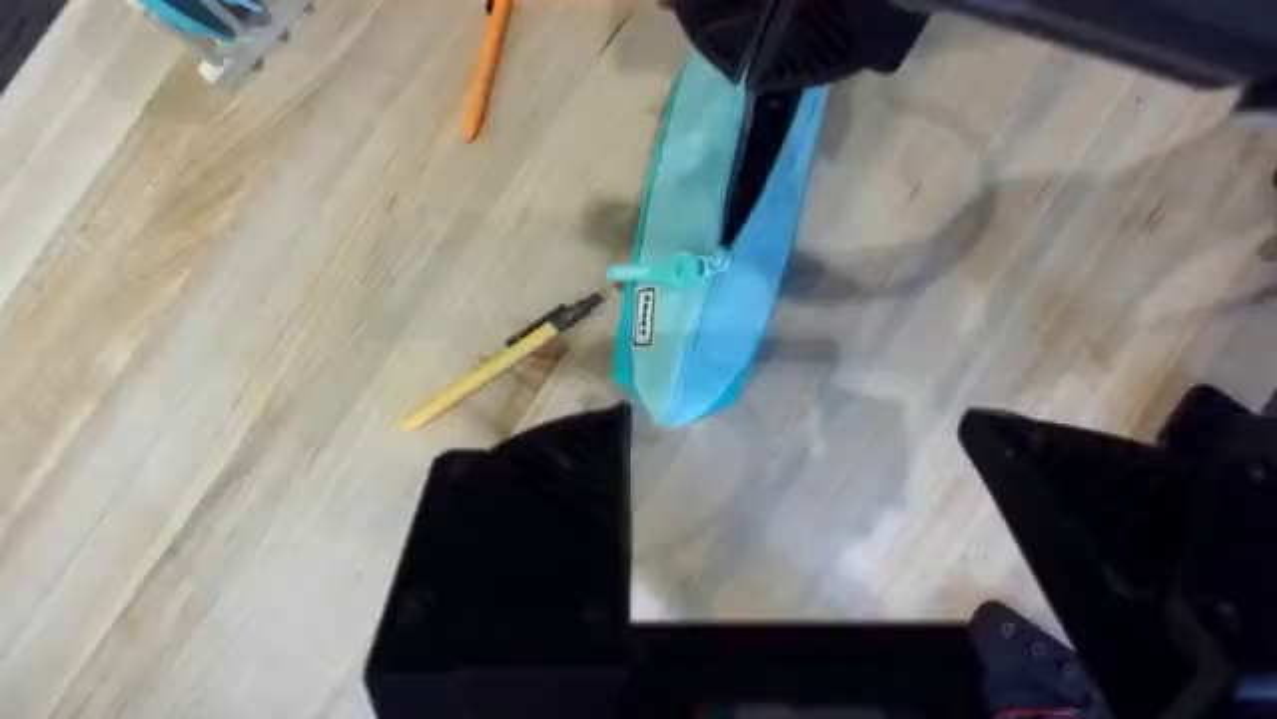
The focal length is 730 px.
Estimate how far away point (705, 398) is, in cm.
40.1
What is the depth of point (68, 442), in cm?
46.2
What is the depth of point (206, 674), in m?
0.448
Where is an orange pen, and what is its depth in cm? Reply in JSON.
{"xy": [489, 68], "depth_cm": 45.6}
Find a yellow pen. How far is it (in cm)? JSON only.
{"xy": [565, 316], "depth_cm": 44.1}
